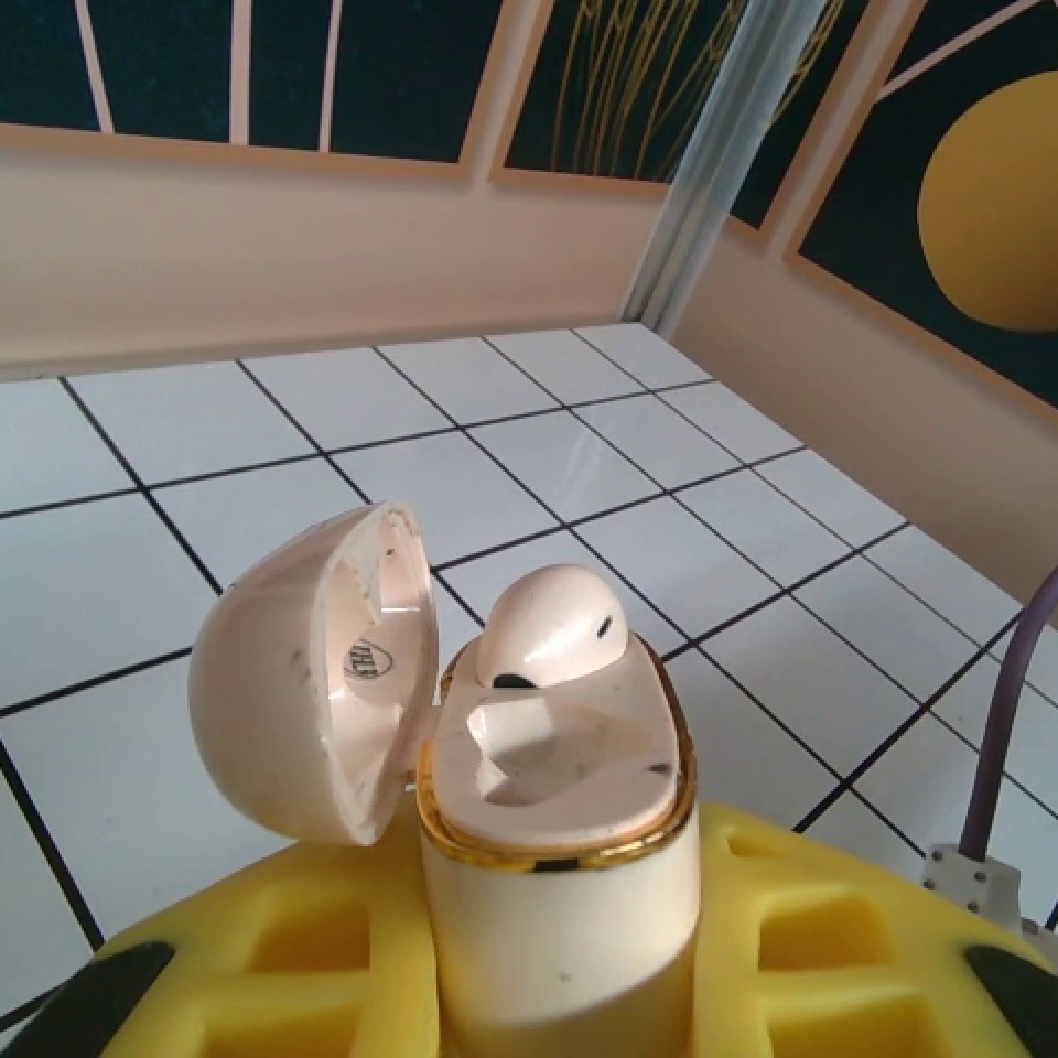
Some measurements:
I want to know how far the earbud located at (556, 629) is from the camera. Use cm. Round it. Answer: 8 cm.
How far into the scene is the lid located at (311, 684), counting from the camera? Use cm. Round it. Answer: 6 cm.
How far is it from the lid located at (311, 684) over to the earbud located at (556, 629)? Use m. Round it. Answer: 0.03 m.
